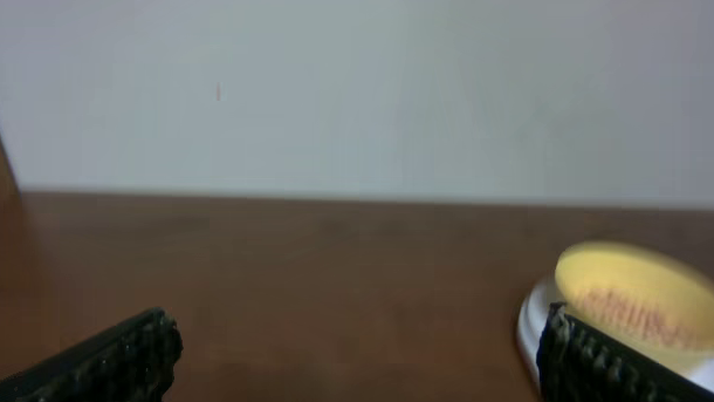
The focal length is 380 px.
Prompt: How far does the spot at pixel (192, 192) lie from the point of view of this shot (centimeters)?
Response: About 61.9 centimeters from the camera.

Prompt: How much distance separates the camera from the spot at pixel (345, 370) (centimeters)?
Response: The camera is 31.4 centimeters from the spot at pixel (345, 370).

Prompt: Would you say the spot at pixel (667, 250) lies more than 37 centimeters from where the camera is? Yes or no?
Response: Yes.

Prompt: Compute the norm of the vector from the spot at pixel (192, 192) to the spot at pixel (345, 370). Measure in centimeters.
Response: It comes to 42.8 centimeters.

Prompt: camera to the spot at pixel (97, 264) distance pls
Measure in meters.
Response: It's about 0.427 meters away.

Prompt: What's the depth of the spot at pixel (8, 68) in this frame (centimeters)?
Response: It's roughly 54.8 centimeters from the lens.

